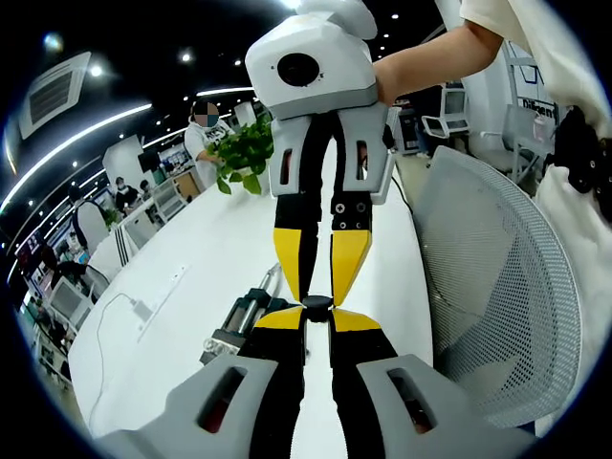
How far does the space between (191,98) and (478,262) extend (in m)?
6.365

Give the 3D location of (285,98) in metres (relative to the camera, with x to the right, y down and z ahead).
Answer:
(-0.017, -0.077, 0.106)

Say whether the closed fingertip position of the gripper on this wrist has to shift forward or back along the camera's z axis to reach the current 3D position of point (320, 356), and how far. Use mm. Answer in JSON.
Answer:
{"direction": "forward", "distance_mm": 108}

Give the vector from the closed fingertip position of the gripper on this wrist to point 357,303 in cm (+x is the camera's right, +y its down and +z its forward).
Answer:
(6.2, 5.9, 16.4)

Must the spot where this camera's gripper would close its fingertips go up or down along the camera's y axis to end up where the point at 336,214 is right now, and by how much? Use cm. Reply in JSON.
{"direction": "up", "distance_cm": 6.4}

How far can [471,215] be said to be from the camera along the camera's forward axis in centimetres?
22.5

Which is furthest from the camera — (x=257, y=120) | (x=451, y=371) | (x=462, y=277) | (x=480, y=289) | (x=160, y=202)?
(x=160, y=202)

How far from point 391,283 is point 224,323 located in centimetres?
28.8

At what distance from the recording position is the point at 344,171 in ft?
0.394

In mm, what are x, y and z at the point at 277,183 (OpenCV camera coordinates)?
(-24, -28, 134)

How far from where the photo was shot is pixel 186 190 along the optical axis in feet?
12.908

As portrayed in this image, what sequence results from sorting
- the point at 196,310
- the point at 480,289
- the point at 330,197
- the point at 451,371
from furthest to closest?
the point at 330,197 > the point at 196,310 > the point at 480,289 > the point at 451,371

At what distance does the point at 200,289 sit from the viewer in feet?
1.325

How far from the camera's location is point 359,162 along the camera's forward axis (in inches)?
4.52

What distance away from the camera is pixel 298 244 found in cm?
12.2

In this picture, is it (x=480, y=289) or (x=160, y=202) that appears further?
(x=160, y=202)

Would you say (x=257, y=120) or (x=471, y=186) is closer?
(x=471, y=186)

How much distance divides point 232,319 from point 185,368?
14.3 cm

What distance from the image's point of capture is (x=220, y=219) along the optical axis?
0.722 metres

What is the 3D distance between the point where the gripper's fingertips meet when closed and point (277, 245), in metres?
0.054

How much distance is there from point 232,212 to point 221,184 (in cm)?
12.1

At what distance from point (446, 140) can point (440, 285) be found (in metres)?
2.207

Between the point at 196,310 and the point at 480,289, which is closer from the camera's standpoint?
the point at 480,289

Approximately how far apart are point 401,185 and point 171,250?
830mm

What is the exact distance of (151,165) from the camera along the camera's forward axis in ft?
10.562

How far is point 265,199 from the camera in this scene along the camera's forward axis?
744 mm

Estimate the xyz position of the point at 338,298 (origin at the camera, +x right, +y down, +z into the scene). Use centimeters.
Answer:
(1.5, 4.4, 11.4)
